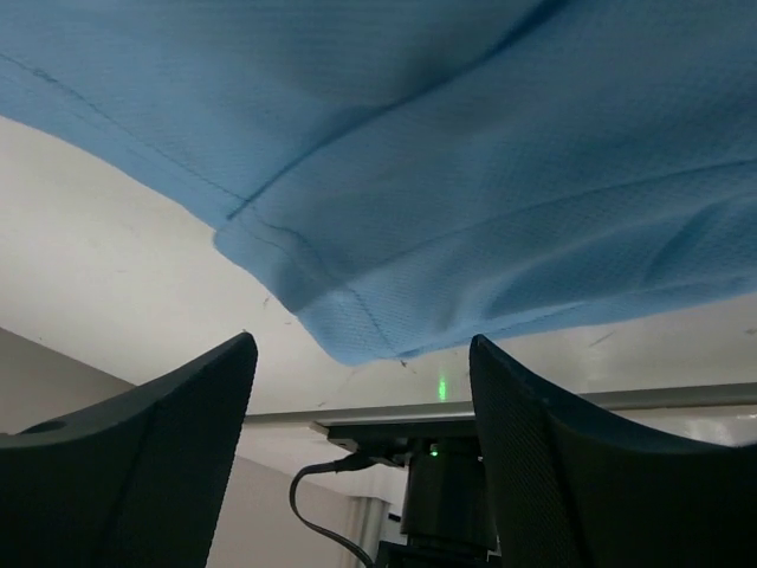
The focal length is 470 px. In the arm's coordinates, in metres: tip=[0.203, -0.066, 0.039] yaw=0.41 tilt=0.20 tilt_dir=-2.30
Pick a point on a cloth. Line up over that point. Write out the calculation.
Cloth: at (434, 172)
Going straight down, the gripper lands at: (377, 269)
Offset right in the picture ≈ 0.016 m
Offset up in the picture ≈ 0.047 m
Picture right, in the arm's axes = (cos(yaw), sin(yaw)) = (cos(0.41), sin(0.41)) = (0.917, 0.399)
Picture up, in the arm's axes = (-sin(yaw), cos(yaw)) = (-0.399, 0.917)
Move = offset right × picture right + offset up × picture up = 0.016 × (0.917, 0.399) + 0.047 × (-0.399, 0.917) = (-0.004, 0.049) m
Target = tip + move = (0.203, -0.066) + (-0.004, 0.049) = (0.199, -0.017) m
Length of the move = √((-0.004)² + 0.049²) = 0.049 m
Already lined up (within 0.02 m)? 0.049 ≥ 0.02, so no
